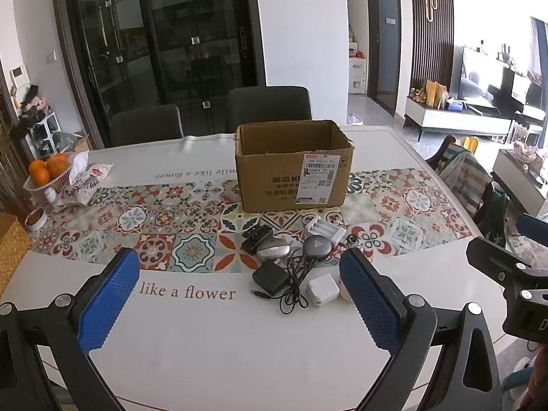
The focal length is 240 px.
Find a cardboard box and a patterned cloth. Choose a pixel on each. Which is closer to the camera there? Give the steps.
Cardboard box: at (269, 178), depth ≈ 47.8 cm
Patterned cloth: at (179, 226), depth ≈ 54.1 cm
Depths: 47.8 < 54.1
Closer: cardboard box
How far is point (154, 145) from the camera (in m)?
0.917
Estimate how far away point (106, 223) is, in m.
0.571
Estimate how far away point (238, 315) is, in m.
0.354
